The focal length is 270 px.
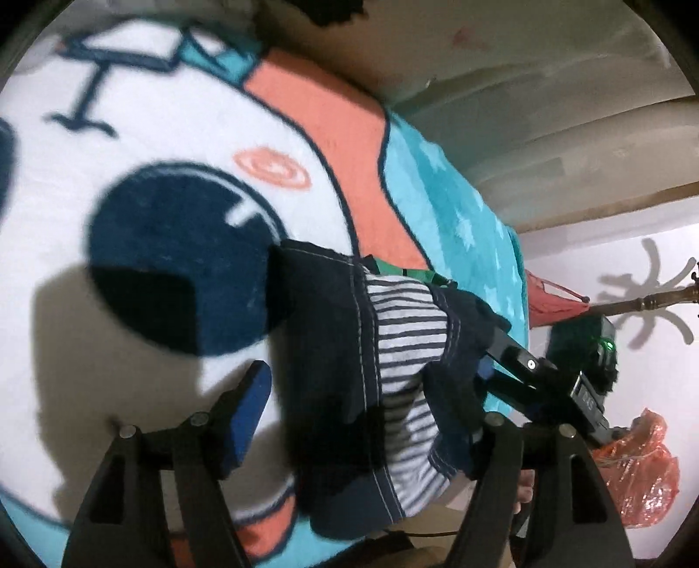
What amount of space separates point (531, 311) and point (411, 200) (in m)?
0.734

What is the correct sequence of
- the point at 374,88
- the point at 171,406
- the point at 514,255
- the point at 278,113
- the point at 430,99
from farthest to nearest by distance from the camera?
the point at 514,255 → the point at 430,99 → the point at 374,88 → the point at 278,113 → the point at 171,406

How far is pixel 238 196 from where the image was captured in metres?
0.122

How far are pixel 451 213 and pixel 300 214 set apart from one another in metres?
0.207

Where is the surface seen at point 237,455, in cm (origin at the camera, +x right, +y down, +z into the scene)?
(-3.5, 5.1, 6.7)

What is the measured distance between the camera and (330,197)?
163mm

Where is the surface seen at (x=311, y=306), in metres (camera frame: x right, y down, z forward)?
(-0.016, 0.006, 0.119)

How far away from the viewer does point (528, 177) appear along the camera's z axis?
367 mm

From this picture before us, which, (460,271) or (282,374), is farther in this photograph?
(460,271)

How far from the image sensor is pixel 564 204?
426 millimetres

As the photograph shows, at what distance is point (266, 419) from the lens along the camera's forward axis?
0.114m

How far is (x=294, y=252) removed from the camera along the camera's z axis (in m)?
0.125

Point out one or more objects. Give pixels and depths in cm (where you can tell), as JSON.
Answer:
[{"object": "red plastic bag", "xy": [642, 472]}, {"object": "coat stand", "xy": [655, 302]}, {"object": "cartoon blanket", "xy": [175, 144], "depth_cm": 9.9}]

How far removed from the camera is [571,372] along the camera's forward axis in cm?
12.1

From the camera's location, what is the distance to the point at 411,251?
217 mm

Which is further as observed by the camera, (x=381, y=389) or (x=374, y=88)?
(x=374, y=88)

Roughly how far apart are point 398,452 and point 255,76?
23.9 cm

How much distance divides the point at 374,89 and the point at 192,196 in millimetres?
211
